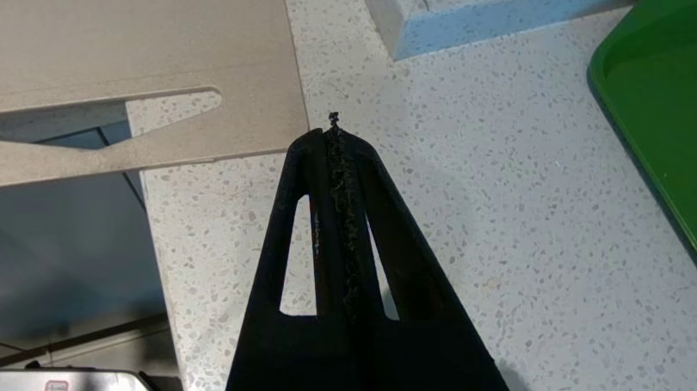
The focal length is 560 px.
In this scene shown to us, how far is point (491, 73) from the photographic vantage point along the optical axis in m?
0.365

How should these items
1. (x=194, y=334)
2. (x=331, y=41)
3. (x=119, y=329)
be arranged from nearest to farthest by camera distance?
(x=194, y=334) < (x=331, y=41) < (x=119, y=329)

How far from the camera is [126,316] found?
987mm

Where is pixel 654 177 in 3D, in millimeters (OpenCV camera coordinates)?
(173, -11, 341)

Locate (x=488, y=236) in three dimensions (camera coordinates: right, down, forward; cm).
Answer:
(7.6, 2.3, 32.3)

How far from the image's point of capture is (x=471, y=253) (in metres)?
0.319

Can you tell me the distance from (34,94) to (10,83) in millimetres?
18

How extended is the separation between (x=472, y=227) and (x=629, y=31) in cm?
16.5

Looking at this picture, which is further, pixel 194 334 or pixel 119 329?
pixel 119 329

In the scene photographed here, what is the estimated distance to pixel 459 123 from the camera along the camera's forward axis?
349 mm

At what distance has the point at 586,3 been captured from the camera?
37.5cm

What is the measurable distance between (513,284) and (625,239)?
0.072 m

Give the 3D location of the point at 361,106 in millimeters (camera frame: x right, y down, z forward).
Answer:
(7, -55, 344)

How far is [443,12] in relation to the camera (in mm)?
330

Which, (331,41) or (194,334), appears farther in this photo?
(331,41)

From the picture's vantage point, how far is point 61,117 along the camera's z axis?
0.320 metres

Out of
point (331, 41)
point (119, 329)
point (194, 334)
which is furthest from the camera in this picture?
point (119, 329)

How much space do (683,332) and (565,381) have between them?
7.1cm

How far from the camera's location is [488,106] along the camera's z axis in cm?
35.5

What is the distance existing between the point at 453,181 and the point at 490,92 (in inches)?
2.66

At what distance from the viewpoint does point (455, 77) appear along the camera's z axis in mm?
360

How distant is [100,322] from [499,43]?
867mm

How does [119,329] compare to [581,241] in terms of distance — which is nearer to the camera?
[581,241]
